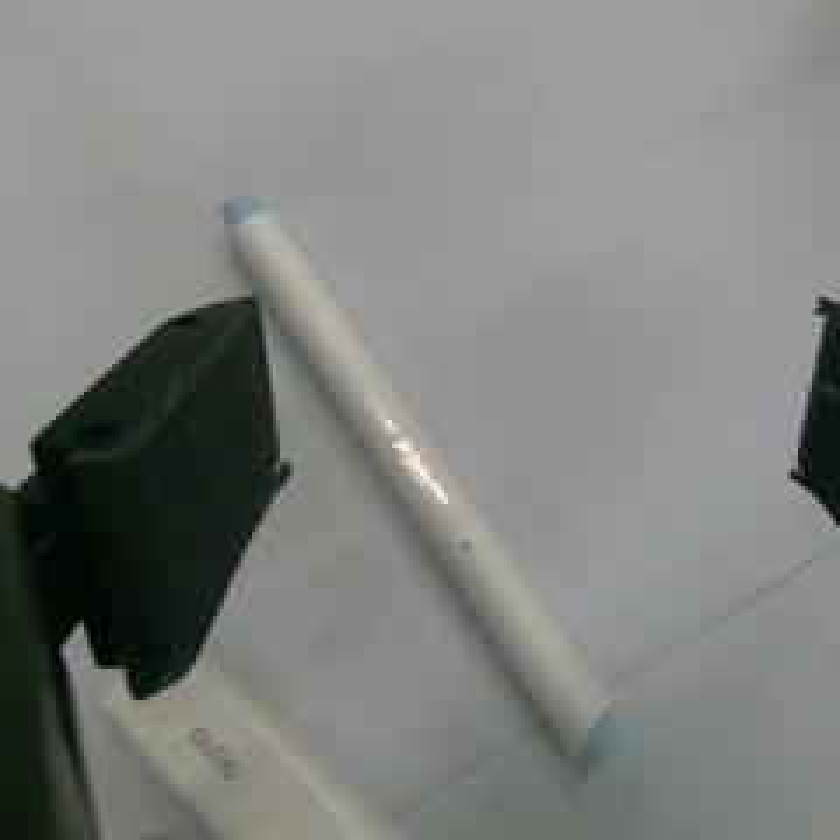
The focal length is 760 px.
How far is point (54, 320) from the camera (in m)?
0.172
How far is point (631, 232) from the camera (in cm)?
19.3
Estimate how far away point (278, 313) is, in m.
0.172
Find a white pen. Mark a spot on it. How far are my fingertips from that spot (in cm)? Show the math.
Where the fingertips would meet: pixel (523, 387), depth ≈ 10.8 cm
White pen: pixel (425, 474), depth ≈ 15.8 cm
Ahead = object depth - fingertip depth = 15.8 - 10.8 = 5.0 cm
Right of the fingertips ≈ -1.8 cm
Down from the fingertips ≈ 1.6 cm
Distance = √(ahead² + right² + down²) = √(5.0² + (-1.8)² + 1.6²) = 5.5 cm
